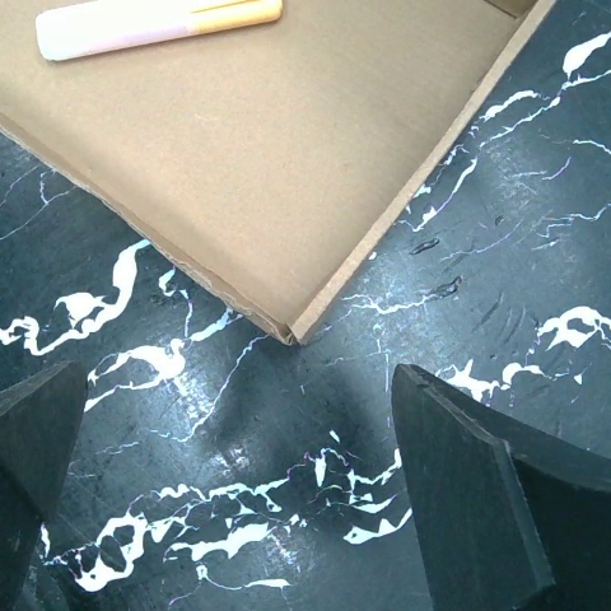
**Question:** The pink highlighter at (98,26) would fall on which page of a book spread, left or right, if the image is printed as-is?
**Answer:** left

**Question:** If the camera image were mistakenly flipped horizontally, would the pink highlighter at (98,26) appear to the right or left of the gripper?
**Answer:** right

